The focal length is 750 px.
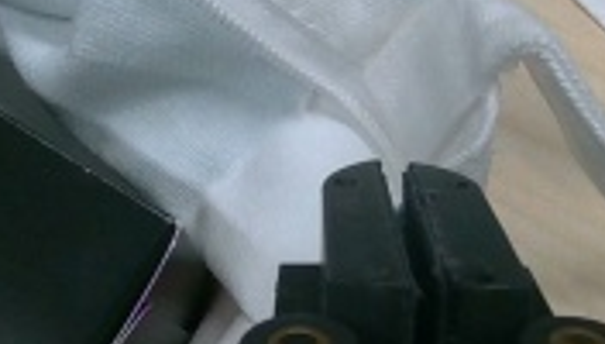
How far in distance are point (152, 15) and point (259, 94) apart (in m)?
0.026

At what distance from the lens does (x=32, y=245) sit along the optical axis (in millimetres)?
120

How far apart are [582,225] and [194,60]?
0.104m

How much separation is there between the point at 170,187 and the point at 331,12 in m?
0.052

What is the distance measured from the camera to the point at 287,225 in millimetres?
127

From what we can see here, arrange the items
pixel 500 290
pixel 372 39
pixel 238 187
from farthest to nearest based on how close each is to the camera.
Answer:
pixel 238 187 > pixel 372 39 > pixel 500 290

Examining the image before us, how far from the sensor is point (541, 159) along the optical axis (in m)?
0.188

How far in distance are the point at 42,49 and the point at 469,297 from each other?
4.49 inches

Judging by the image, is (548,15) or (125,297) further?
(548,15)

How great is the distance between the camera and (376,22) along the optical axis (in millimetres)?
118

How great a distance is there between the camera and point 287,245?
0.126m

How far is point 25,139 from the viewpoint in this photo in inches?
4.97

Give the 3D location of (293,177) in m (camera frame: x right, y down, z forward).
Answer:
(-0.001, 0.001, 0.131)

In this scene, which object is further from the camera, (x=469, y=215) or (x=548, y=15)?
(x=548, y=15)

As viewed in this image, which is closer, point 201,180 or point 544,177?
point 201,180

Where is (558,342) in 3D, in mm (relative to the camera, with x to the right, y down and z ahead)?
(24, 16, 70)

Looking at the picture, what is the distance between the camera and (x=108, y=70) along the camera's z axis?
14.3 cm

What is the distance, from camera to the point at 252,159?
14.0 cm

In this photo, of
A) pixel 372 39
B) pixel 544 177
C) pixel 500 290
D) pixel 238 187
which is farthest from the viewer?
pixel 544 177

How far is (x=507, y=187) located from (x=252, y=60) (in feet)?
0.284

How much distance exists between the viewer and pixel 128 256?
12.0cm

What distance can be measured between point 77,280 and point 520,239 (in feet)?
0.357

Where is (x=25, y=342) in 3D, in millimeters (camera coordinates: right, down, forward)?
(-42, 26, 115)
